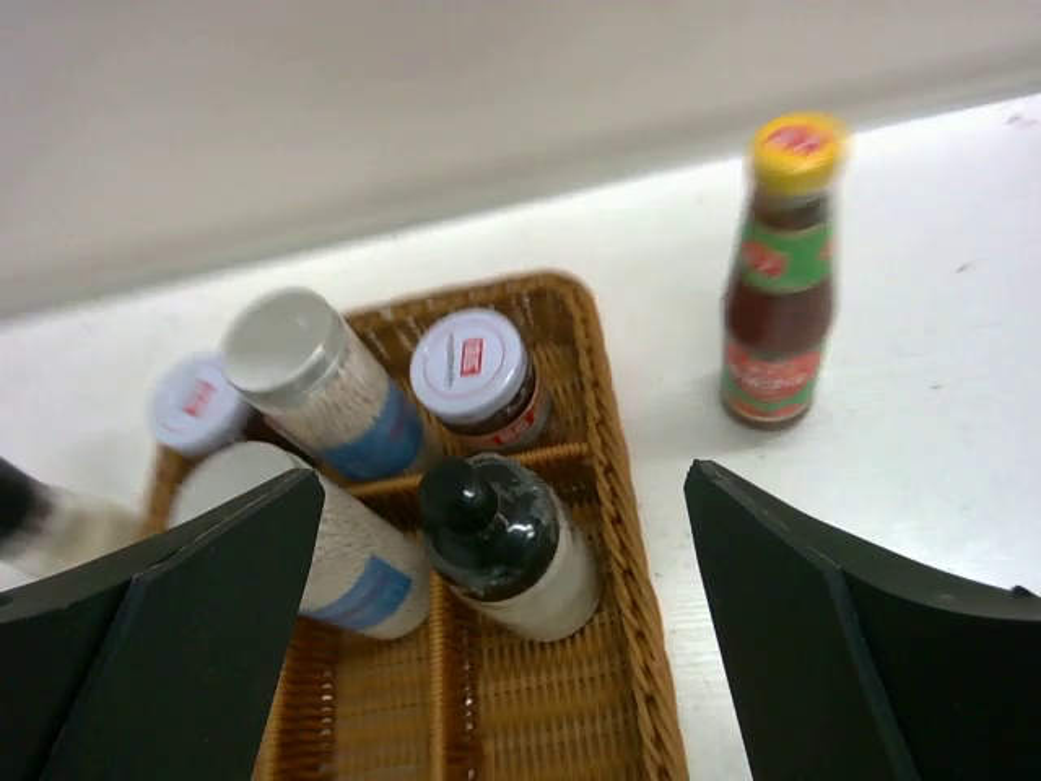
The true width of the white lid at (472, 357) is 6.1 cm.
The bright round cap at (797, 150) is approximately 3.0 cm in width.
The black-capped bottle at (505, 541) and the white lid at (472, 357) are 10.9 cm apart.
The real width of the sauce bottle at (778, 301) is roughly 4.1 cm.
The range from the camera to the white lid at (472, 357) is 32.8 cm.
